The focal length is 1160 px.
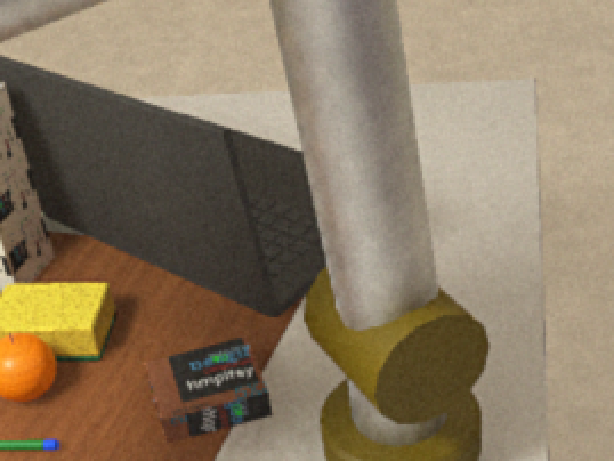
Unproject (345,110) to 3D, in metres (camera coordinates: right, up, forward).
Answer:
(0.022, 0.069, 0.681)

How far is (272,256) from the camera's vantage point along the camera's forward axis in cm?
109.1

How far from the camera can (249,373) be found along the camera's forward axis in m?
0.939

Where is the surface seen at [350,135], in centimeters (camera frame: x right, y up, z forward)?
(2.5, 5.5, 69.1)

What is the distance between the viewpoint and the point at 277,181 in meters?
1.197

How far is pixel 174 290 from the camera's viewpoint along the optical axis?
3.558 ft

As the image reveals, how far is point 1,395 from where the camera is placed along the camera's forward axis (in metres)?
0.962

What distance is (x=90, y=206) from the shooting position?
112.4 centimetres

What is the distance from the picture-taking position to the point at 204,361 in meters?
0.955

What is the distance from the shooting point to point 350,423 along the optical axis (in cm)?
87.6

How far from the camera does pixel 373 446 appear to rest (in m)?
0.854

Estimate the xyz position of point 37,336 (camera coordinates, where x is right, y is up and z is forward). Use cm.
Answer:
(-23.1, -9.1, 97.6)
